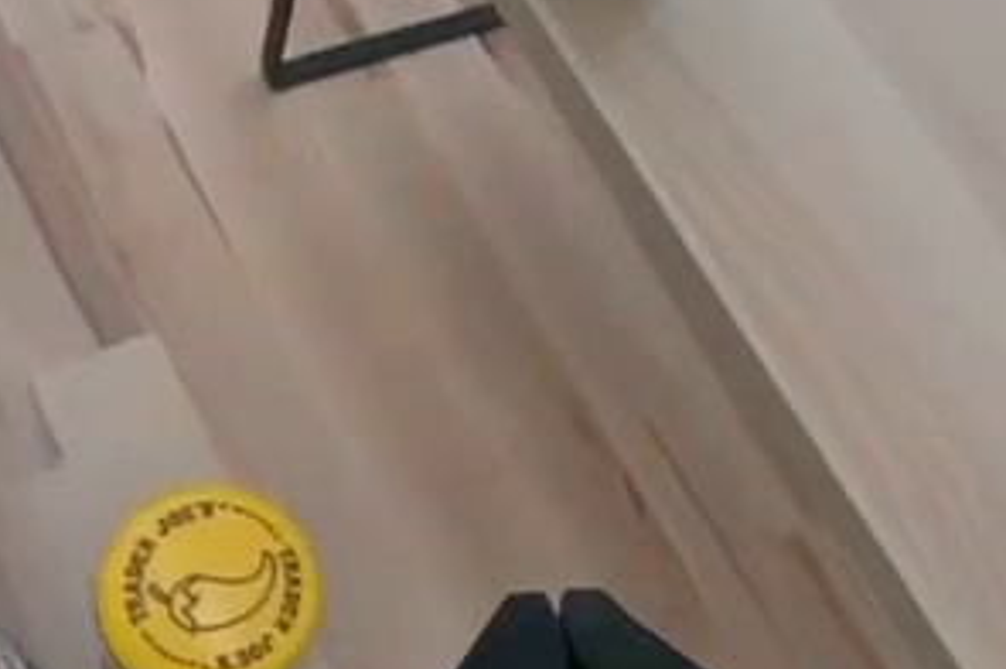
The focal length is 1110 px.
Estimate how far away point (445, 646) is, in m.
0.36
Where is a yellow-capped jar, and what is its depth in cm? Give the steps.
Position in the image: (209, 575)
Edge pixels: (100, 617), (318, 617)
Size in pixels = 318 - 100 = 218 px
Real size ≈ 4.6 cm
Distance from the camera = focal length × real size / size in pixels = 1110 × 4.6 / 218 = 23.4 cm
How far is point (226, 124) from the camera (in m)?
0.41
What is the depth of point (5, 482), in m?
0.34
